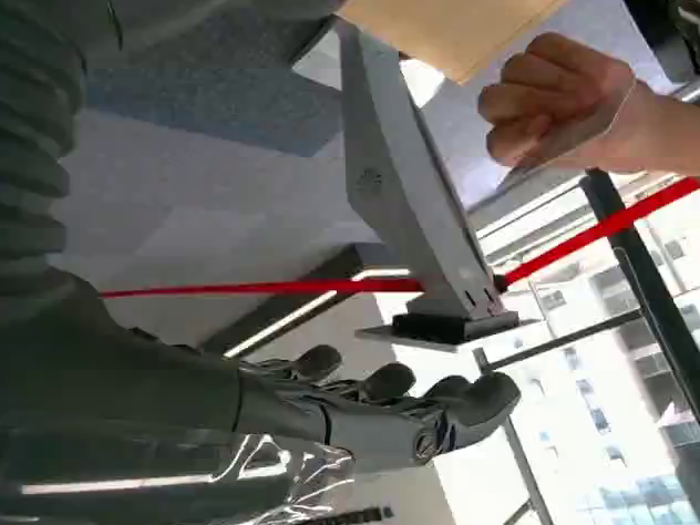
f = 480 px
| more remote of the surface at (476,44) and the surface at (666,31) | the surface at (666,31) |
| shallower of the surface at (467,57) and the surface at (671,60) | the surface at (467,57) |
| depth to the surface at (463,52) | 54.3 centimetres |
